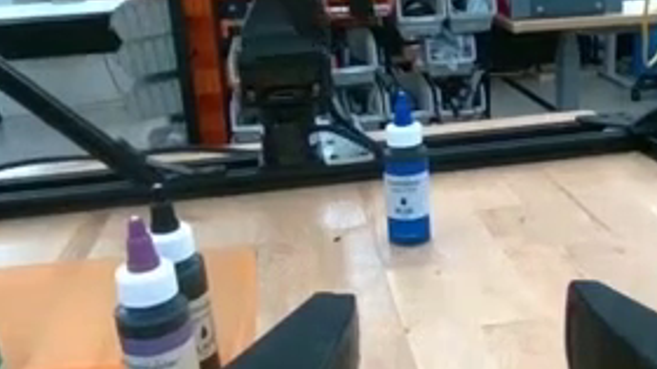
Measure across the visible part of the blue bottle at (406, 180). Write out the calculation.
Physical size: about 11.8 cm
Endpoints: (403, 92), (409, 245)
Size in pixels = sqrt((409 - 403)^2 + (245 - 92)^2) = 153 px
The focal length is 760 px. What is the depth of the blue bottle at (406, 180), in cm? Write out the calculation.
Depth = focal length * physical size / size in pixels = 760 * 11.8 / 153 = 58.6 cm
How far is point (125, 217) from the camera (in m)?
0.697
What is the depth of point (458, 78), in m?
2.308
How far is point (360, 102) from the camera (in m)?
2.351
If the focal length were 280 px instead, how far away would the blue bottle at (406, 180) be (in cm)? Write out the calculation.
Depth = focal length * physical size / size in pixels = 280 * 11.8 / 153 = 21.6 cm
